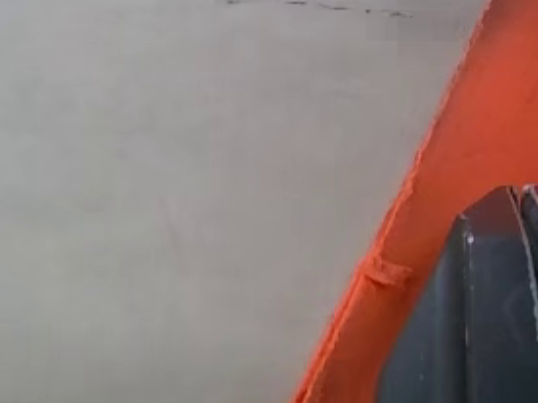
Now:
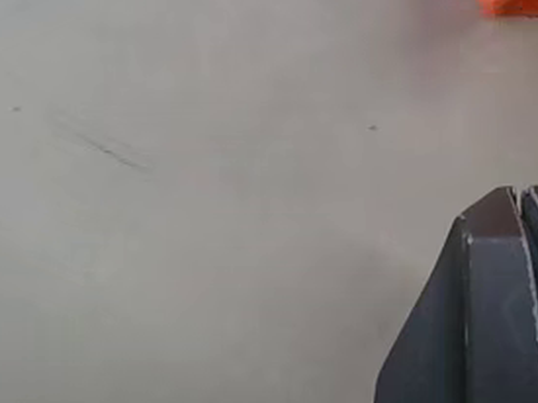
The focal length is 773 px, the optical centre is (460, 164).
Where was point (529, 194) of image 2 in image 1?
on the gripper
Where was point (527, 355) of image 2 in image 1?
on the gripper
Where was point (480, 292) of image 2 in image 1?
on the gripper
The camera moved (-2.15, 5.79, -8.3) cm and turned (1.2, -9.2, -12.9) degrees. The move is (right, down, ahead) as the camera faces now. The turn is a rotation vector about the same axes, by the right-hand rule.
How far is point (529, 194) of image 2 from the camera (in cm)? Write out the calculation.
In image 1: it moves with the camera, so can't triangulate
Depth by eye ≈ 8.8 cm
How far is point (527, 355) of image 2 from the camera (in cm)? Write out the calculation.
In image 1: it moves with the camera, so can't triangulate
Depth by eye ≈ 6.3 cm
